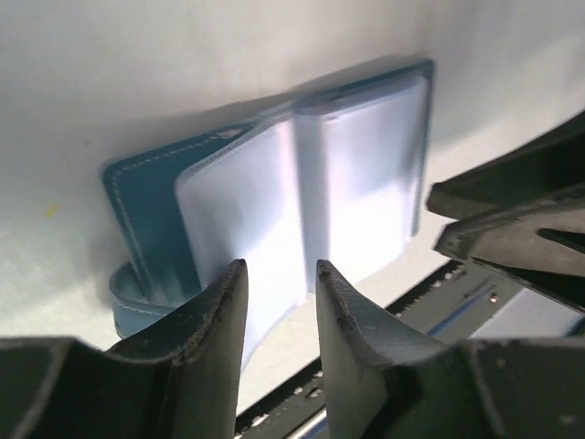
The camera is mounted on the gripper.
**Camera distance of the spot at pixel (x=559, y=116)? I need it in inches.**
12.0 inches.

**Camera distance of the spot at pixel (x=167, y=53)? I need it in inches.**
4.7 inches.

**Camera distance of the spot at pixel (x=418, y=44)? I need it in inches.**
7.2 inches.

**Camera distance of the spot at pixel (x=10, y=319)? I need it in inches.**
5.0 inches.

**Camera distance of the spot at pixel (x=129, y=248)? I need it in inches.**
5.4 inches.

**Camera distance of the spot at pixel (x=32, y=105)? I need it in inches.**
4.2 inches.

